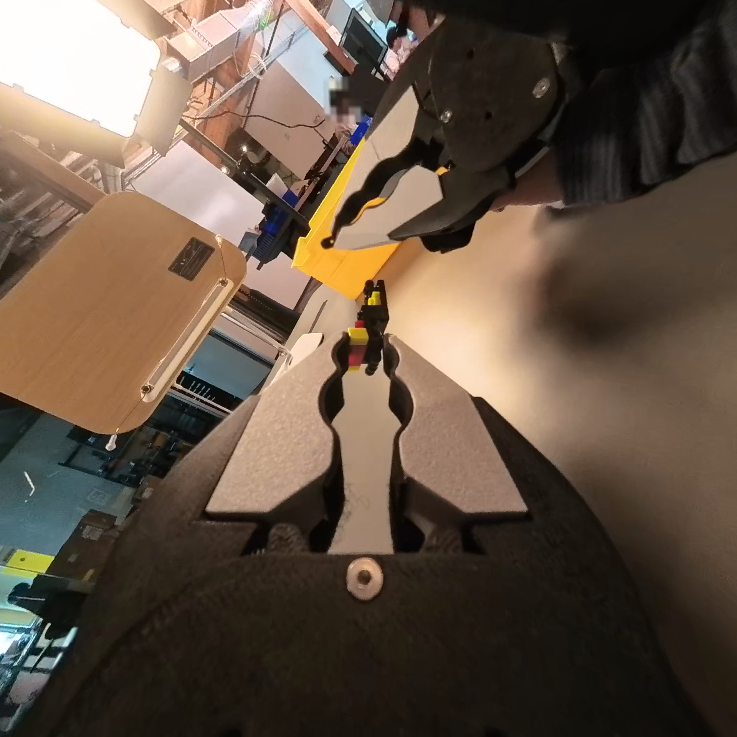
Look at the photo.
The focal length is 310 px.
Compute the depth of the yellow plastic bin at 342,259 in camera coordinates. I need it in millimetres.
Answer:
~427 millimetres.
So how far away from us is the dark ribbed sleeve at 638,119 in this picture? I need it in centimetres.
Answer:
~13.4 centimetres.
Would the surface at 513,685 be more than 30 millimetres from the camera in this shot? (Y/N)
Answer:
Y.
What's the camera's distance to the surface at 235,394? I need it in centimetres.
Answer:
~481.4 centimetres.
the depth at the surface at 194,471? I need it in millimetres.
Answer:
~72 millimetres.
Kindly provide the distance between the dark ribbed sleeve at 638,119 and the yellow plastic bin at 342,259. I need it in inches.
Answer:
~13.1 inches.
